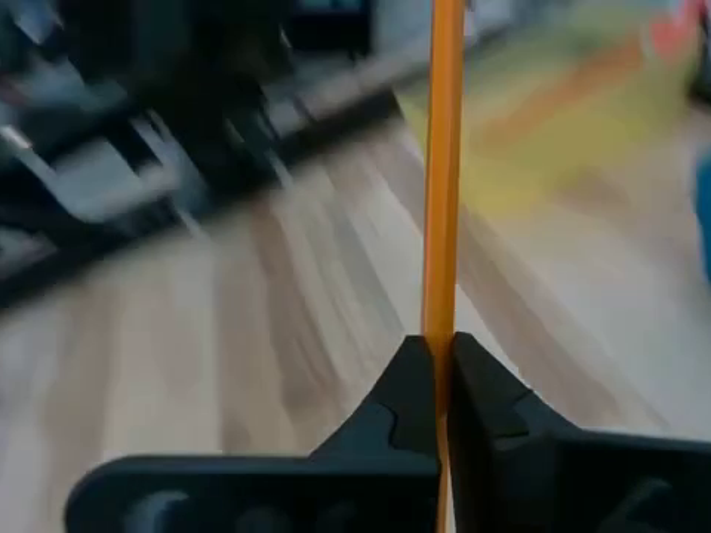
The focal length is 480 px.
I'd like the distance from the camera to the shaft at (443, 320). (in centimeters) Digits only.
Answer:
9.6
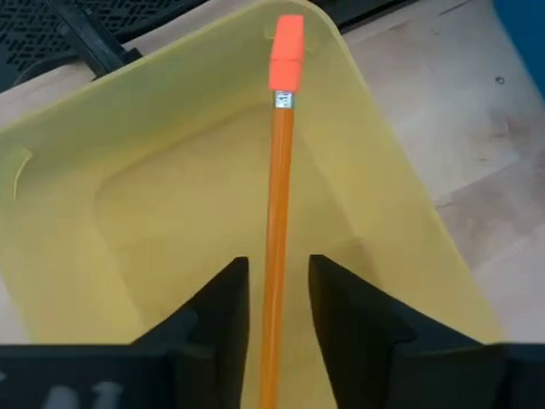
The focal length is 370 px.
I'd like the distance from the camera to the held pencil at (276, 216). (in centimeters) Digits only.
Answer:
12.2
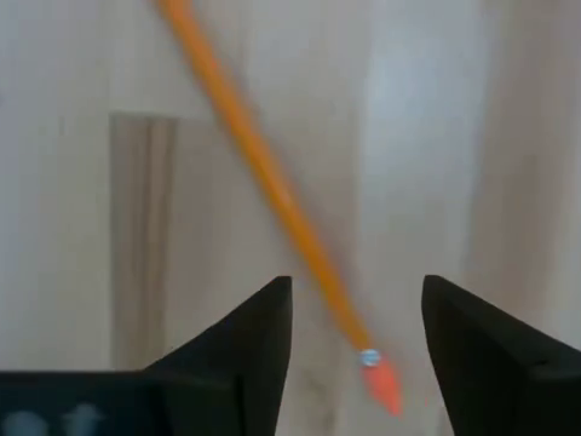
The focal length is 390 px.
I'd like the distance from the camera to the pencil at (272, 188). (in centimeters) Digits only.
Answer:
13.5
